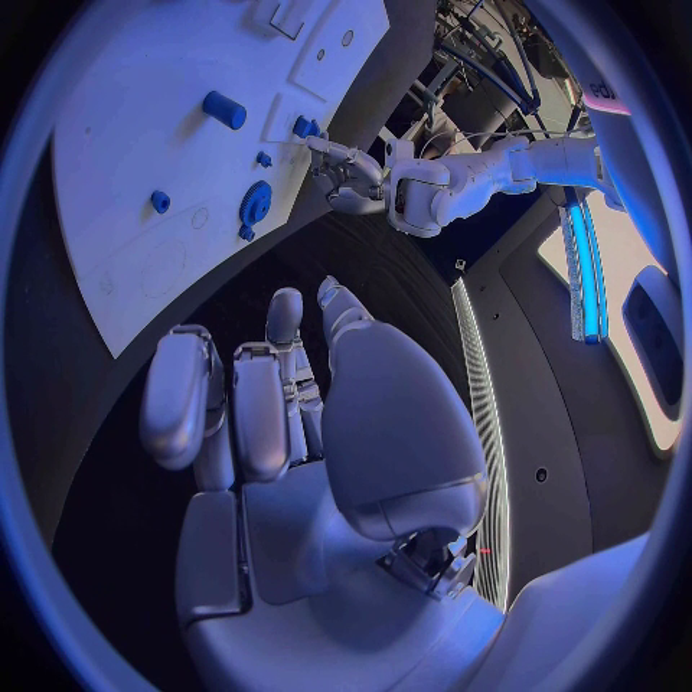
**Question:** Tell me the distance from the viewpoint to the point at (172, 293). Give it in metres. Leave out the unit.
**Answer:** 0.187

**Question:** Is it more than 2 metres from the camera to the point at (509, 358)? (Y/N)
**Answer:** N

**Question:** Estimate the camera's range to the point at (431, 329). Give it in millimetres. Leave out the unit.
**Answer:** 1571

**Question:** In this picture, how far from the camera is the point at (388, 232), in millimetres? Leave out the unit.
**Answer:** 1992

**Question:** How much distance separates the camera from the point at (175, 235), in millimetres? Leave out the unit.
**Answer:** 144

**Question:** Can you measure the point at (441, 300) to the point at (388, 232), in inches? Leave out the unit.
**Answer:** 35.1

